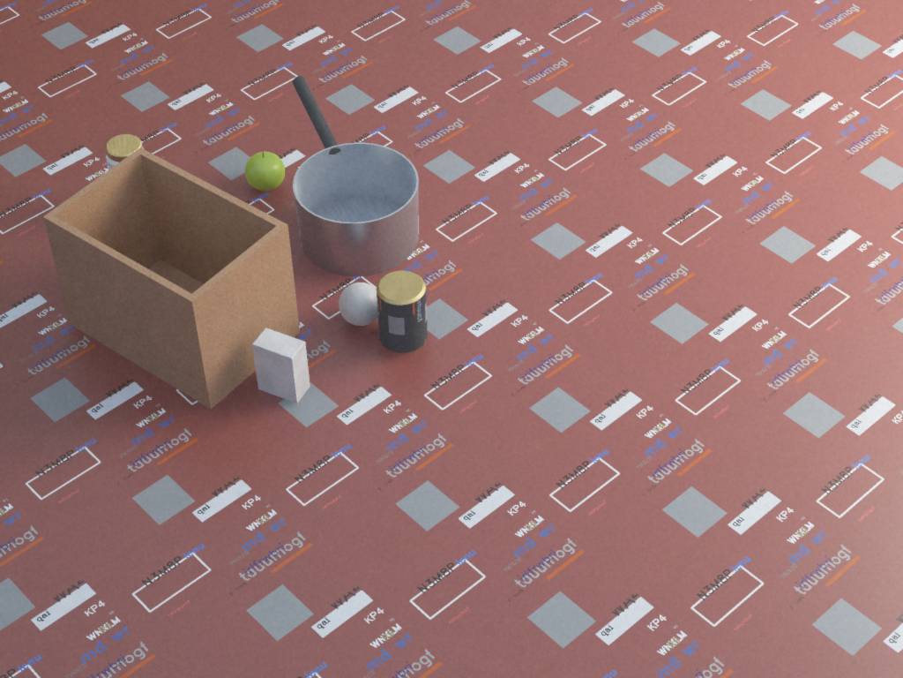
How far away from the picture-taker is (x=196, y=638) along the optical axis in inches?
84.34

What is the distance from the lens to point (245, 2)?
3.175m

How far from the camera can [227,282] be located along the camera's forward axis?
2.320 meters

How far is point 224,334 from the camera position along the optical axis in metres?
2.370

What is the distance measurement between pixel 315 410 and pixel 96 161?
715mm

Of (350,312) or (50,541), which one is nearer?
(50,541)

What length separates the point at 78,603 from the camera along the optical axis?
2184 millimetres

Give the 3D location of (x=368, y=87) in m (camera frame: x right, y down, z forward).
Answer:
(-0.151, -0.454, 2.976)

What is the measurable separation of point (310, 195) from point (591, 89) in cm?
59.1

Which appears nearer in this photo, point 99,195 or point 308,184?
point 99,195

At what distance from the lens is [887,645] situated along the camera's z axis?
212.0 centimetres

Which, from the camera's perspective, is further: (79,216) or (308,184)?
(308,184)

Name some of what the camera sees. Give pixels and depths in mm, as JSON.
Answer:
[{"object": "ball", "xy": [359, 304], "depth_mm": 2498}, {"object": "pot", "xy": [354, 198], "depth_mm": 2754}]

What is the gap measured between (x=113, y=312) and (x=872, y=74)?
1447mm

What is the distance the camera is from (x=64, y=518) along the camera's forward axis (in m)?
2.286

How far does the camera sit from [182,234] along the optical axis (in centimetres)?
256.4

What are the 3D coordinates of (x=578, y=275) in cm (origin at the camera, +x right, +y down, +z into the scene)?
(20.2, -10.0, 261.8)

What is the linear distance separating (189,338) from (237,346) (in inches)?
3.74
